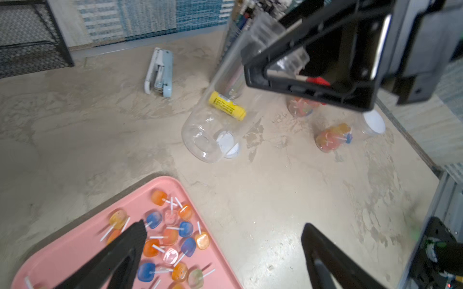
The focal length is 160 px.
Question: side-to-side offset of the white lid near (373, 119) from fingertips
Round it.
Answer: Looks like 29 centimetres to the right.

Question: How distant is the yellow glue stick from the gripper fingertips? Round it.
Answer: 29 centimetres from the fingertips.

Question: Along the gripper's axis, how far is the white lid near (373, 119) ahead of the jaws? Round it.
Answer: I'd say 23 centimetres.

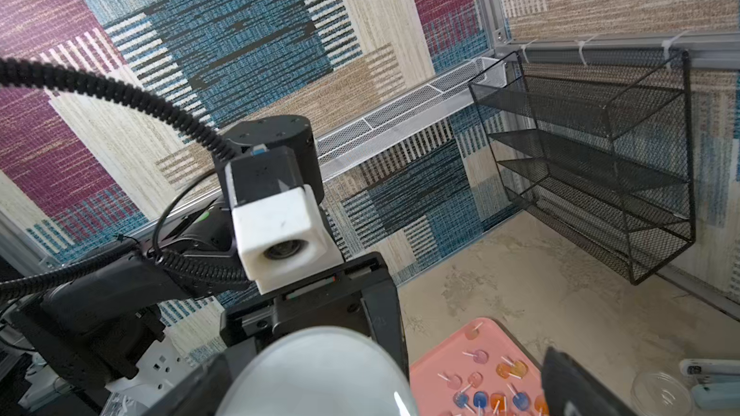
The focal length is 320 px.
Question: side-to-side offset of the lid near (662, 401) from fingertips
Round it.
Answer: Looks like 30 centimetres to the right.

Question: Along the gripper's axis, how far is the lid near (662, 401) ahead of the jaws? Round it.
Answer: I'd say 16 centimetres.

